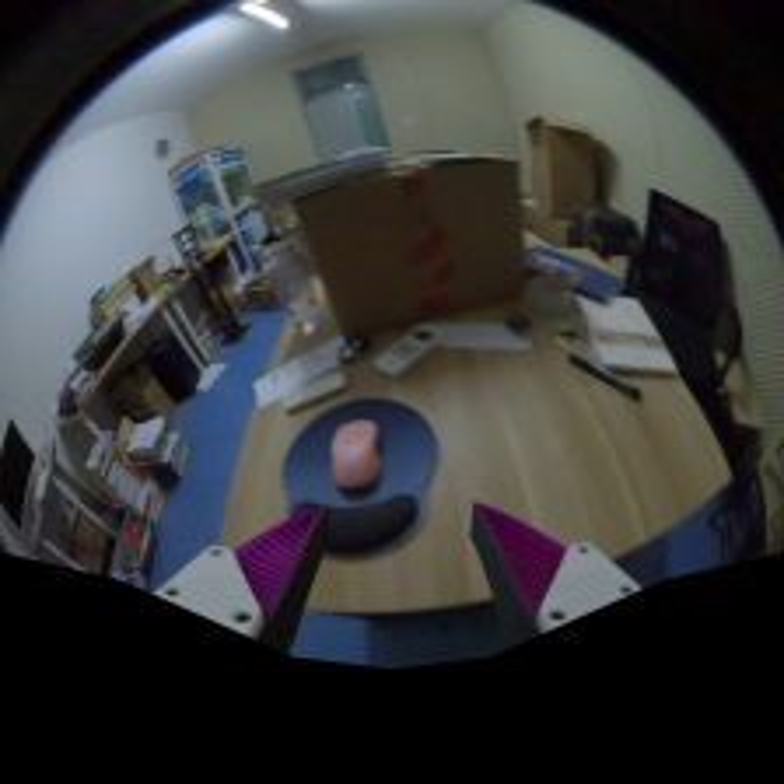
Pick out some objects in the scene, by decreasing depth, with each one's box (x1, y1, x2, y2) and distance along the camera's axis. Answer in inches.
1. cardboard box: [522, 200, 570, 248]; 70.8 in
2. cardboard box: [133, 259, 164, 301]; 68.7 in
3. white paper sheet: [256, 336, 343, 406]; 23.1 in
4. clear plastic bottle: [262, 238, 318, 332]; 22.8 in
5. white paper sheet: [430, 322, 532, 350]; 22.8 in
6. white remote control: [374, 326, 438, 378]; 21.8 in
7. white remote control: [284, 368, 346, 413]; 21.2 in
8. cardboard box: [294, 158, 525, 336]; 19.6 in
9. white notebook: [578, 298, 676, 374]; 17.5 in
10. dark blue mouse pad: [284, 399, 438, 522]; 16.6 in
11. black pen: [556, 340, 640, 399]; 16.6 in
12. pink computer mouse: [332, 420, 382, 490]; 15.5 in

